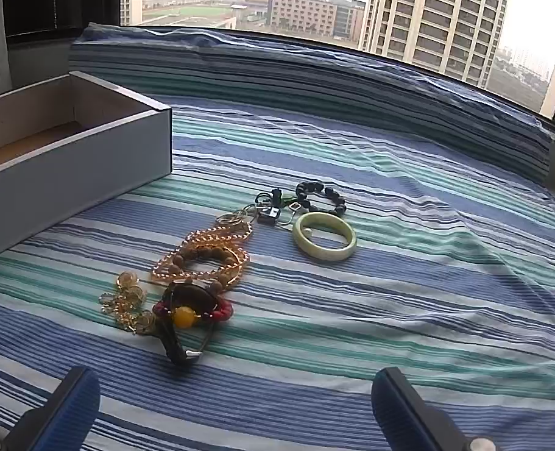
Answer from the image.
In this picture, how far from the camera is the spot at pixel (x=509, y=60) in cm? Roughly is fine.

81 cm

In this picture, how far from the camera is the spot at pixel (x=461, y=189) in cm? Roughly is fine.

63 cm

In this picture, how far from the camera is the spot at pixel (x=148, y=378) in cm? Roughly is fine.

27 cm

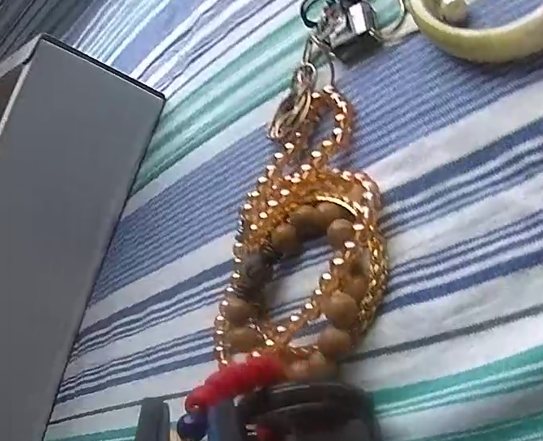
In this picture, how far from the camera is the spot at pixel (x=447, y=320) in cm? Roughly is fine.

15 cm

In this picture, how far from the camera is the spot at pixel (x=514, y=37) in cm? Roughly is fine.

16 cm

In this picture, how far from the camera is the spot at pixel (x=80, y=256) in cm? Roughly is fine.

32 cm

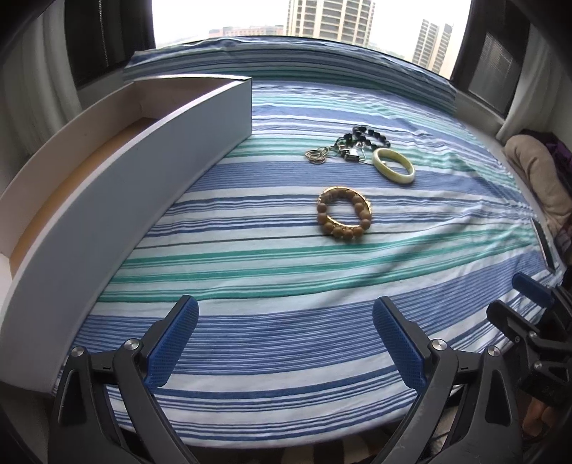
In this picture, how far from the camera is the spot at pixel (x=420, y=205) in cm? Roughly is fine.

27 cm

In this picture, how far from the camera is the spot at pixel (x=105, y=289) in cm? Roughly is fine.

17 cm

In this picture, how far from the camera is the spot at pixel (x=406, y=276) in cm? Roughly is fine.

21 cm

